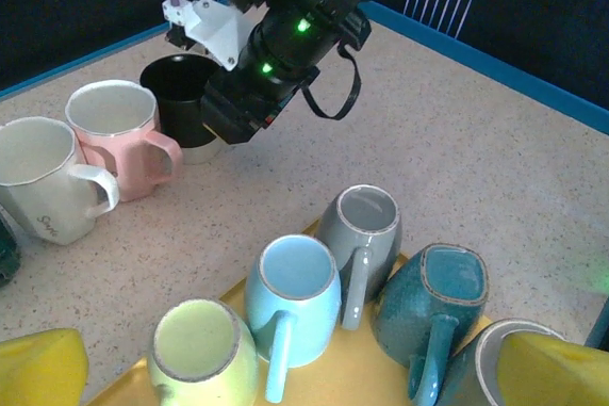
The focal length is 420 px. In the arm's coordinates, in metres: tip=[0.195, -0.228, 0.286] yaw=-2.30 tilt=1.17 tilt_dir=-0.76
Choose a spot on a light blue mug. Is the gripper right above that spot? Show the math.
Light blue mug: at (293, 285)
Where the gripper would land: below the image
Gap right in the image ~ 0.013 m
Gap up in the image ~ 0.110 m
Image right, in the arm's axes = (cos(yaw), sin(yaw)) = (cos(-2.30), sin(-2.30)) = (-0.666, -0.746)
Image up, in the arm's axes = (-sin(yaw), cos(yaw)) = (0.746, -0.666)
Move = gap right * image right + gap up * image up = 0.013 * (-0.666, -0.746) + 0.110 * (0.746, -0.666) = (0.073, -0.083) m
Goal = tip + move = (0.195, -0.228) + (0.073, -0.083) = (0.268, -0.311) m
Length of the move = sqrt(0.073**2 + (-0.083)**2) = 0.111 m
Lined up (within 0.02 m)? 0.111 >= 0.02, so no
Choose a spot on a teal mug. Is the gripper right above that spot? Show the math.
Teal mug: at (432, 299)
Where the gripper would land: below the image
Gap right in the image ~ 0.111 m
Gap up in the image ~ 0.104 m
Image right, in the arm's axes = (cos(yaw), sin(yaw)) = (cos(-2.30), sin(-2.30)) = (-0.666, -0.746)
Image up, in the arm's axes = (-sin(yaw), cos(yaw)) = (0.746, -0.666)
Move = gap right * image right + gap up * image up = 0.111 * (-0.666, -0.746) + 0.104 * (0.746, -0.666) = (0.004, -0.152) m
Goal = tip + move = (0.195, -0.228) + (0.004, -0.152) = (0.199, -0.380) m
Length of the move = sqrt(0.004**2 + (-0.152)**2) = 0.152 m
Lined up (within 0.02 m)? 0.152 >= 0.02, so no
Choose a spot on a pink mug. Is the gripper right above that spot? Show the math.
Pink mug: at (119, 133)
Where the gripper would land: below the image
Gap right in the image ~ -0.145 m
Gap up in the image ~ 0.250 m
Image right, in the arm's axes = (cos(yaw), sin(yaw)) = (cos(-2.30), sin(-2.30)) = (-0.666, -0.746)
Image up, in the arm's axes = (-sin(yaw), cos(yaw)) = (0.746, -0.666)
Move = gap right * image right + gap up * image up = -0.145 * (-0.666, -0.746) + 0.250 * (0.746, -0.666) = (0.283, -0.058) m
Goal = tip + move = (0.195, -0.228) + (0.283, -0.058) = (0.478, -0.286) m
Length of the move = sqrt(0.283**2 + (-0.058)**2) = 0.289 m
Lined up (within 0.02 m)? 0.289 >= 0.02, so no
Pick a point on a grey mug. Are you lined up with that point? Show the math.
Grey mug: at (366, 226)
Where the gripper would land: below the image
Gap right in the image ~ 0.071 m
Gap up in the image ~ 0.165 m
Image right, in the arm's axes = (cos(yaw), sin(yaw)) = (cos(-2.30), sin(-2.30)) = (-0.666, -0.746)
Image up, in the arm's axes = (-sin(yaw), cos(yaw)) = (0.746, -0.666)
Move = gap right * image right + gap up * image up = 0.071 * (-0.666, -0.746) + 0.165 * (0.746, -0.666) = (0.076, -0.163) m
Goal = tip + move = (0.195, -0.228) + (0.076, -0.163) = (0.271, -0.391) m
Length of the move = sqrt(0.076**2 + (-0.163)**2) = 0.180 m
Lined up (within 0.02 m)? 0.180 >= 0.02, so no
